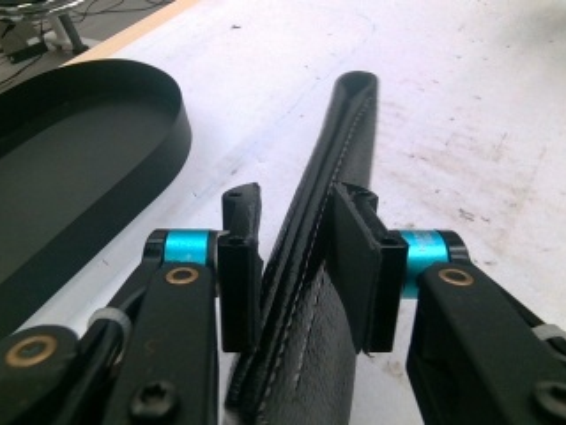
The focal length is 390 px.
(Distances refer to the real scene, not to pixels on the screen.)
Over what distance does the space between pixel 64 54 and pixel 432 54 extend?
194.5 centimetres

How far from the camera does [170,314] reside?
0.06 m

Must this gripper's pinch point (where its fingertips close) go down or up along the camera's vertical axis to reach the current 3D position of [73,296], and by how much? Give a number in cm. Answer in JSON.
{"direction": "down", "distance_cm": 3.7}

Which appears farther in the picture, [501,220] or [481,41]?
[481,41]

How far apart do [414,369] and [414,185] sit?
169mm

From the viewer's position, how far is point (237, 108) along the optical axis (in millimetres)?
291

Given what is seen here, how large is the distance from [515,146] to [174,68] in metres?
0.27

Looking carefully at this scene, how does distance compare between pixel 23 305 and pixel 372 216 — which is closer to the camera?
pixel 372 216

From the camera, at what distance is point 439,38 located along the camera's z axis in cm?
33.6

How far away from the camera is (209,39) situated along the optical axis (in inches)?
14.31

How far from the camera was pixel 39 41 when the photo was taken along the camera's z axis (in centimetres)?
176.6

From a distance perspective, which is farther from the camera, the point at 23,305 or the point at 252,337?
the point at 23,305

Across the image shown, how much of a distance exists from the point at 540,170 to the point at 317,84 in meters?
0.16

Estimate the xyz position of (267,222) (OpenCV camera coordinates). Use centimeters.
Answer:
(-0.9, 0.6, 21.9)

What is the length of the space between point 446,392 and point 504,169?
207 millimetres

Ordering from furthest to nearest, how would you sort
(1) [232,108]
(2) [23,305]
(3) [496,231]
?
(1) [232,108], (3) [496,231], (2) [23,305]

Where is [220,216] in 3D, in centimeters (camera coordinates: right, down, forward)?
(-3.7, 0.3, 22.4)

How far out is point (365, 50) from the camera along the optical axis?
1.085ft

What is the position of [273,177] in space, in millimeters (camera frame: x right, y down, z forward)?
(-7, -22, 242)

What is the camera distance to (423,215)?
21.7cm

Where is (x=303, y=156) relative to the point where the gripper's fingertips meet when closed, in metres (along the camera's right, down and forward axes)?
(0.010, -0.044, 0.138)

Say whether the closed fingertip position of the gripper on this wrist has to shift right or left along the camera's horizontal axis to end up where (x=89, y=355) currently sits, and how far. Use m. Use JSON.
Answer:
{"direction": "left", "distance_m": 0.034}

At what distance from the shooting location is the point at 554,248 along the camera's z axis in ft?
0.65

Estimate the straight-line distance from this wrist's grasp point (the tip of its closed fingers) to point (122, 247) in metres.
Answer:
0.14

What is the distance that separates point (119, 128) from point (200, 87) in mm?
74

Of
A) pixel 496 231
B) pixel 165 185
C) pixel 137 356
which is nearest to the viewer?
pixel 137 356

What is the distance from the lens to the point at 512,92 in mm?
280
